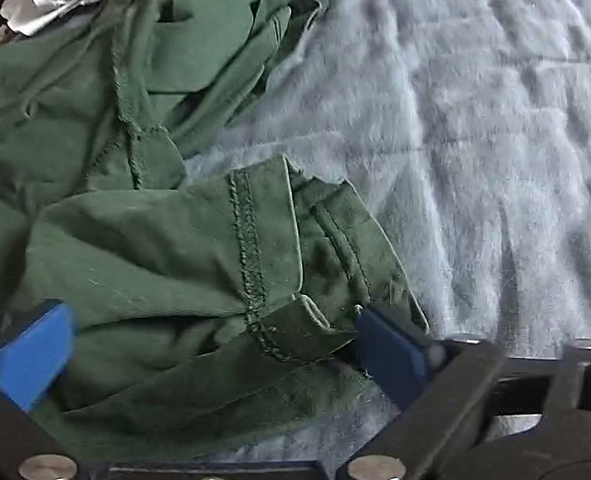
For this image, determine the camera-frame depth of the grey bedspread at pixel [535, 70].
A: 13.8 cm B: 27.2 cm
B
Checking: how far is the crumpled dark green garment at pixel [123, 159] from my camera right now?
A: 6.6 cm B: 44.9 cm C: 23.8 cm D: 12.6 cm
C
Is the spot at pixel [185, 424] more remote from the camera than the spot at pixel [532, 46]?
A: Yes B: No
B
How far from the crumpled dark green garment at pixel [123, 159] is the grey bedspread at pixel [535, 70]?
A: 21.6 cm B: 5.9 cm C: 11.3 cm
A
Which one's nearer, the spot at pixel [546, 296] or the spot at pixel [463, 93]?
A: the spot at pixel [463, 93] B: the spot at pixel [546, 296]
B
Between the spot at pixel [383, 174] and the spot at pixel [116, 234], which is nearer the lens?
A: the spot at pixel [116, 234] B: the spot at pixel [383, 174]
A
